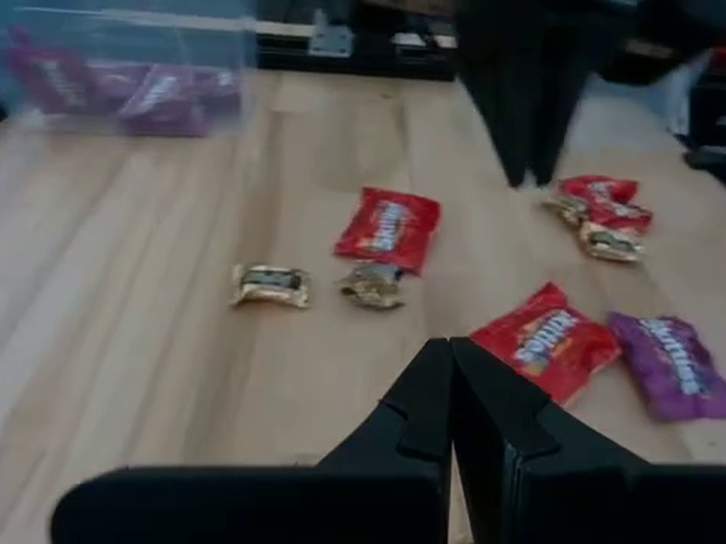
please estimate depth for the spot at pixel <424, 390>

approx. 0.077m

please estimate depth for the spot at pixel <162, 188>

approx. 0.424m

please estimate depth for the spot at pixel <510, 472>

approx. 0.061m

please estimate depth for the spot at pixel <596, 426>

approx. 0.272m

